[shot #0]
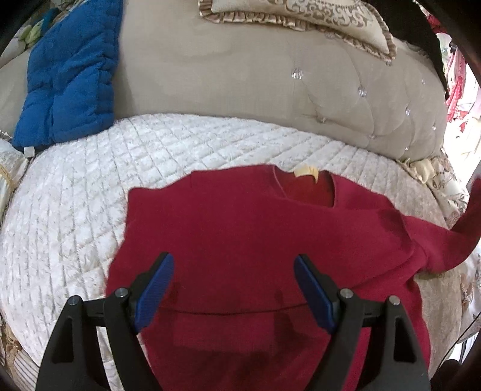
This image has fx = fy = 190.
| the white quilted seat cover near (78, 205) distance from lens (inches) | 8 |
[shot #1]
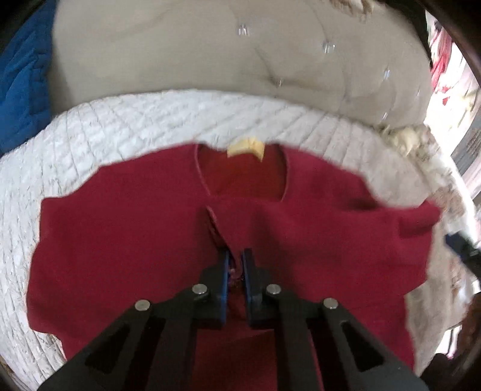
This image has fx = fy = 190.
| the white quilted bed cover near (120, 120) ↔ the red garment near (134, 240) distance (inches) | 8 |
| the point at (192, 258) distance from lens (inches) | 5 |
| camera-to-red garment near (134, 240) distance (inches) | 5 |
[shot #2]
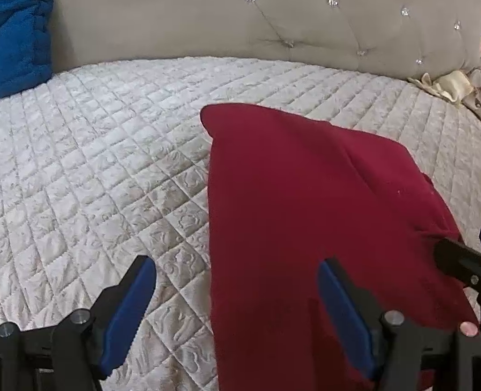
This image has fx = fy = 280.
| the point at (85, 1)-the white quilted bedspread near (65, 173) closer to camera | white quilted bedspread near (65, 173) |
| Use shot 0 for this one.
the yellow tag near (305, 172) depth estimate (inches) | 9 |
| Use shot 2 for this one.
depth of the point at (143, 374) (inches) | 6 |
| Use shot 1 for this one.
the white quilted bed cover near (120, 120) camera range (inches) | 9 |
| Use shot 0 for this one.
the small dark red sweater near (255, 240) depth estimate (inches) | 6 |
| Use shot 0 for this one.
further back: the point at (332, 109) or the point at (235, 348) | point at (332, 109) |
